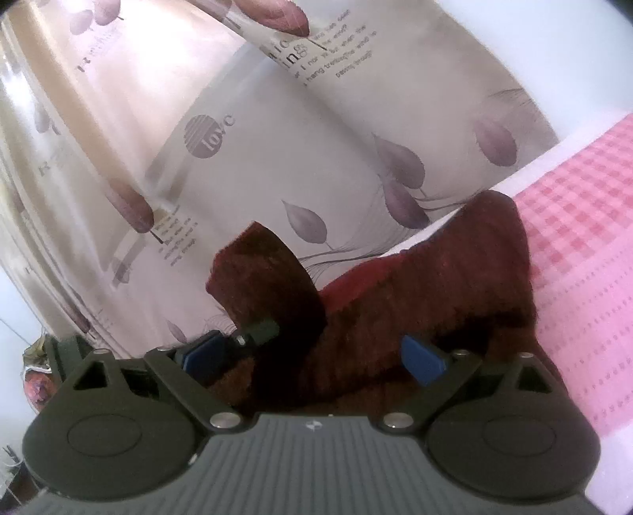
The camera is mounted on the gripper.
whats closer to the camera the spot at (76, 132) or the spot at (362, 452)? spot at (362, 452)
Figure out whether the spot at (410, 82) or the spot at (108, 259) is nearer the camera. spot at (410, 82)
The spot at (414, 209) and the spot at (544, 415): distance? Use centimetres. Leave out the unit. 40.2
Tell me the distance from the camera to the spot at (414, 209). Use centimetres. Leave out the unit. 41.7
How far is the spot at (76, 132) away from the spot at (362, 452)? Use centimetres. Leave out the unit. 64.8
